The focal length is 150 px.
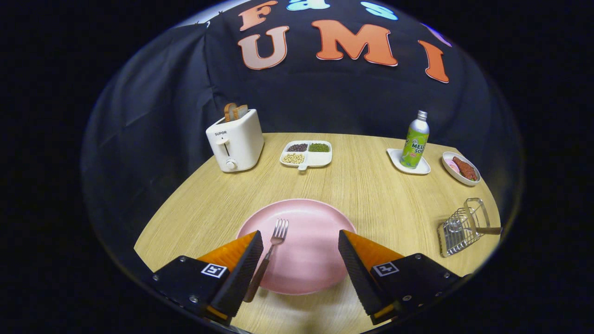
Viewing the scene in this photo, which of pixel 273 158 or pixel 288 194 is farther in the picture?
pixel 273 158

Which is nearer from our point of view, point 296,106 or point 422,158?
point 422,158

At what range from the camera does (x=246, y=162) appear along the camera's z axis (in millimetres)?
430

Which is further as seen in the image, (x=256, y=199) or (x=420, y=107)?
(x=420, y=107)

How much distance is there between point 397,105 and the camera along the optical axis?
520mm

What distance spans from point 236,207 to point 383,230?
32.3 cm

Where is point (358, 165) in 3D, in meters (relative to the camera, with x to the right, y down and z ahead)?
(0.170, -0.027, 0.429)

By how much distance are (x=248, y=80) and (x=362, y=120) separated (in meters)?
0.633

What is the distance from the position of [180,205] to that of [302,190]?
0.367 metres

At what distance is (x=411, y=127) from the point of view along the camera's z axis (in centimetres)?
31.7

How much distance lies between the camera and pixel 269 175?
1.392 feet

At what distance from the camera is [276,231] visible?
0.260 meters

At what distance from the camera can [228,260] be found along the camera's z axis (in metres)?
0.083

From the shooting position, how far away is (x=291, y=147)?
0.526 meters

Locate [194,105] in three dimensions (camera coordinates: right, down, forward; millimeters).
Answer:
(-643, -465, 660)

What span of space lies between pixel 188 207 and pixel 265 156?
0.326 m

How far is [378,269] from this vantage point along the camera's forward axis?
63mm

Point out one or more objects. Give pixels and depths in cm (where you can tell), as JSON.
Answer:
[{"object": "white boxy toaster", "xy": [235, 141], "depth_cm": 38.0}, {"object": "table", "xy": [371, 185], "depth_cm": 35.2}, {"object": "white divided dish", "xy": [307, 155], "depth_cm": 47.1}, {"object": "white oval dish", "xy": [460, 169]}, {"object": "green bottle", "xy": [415, 141], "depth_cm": 32.0}, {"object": "small white tray", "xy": [422, 169], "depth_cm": 36.7}]
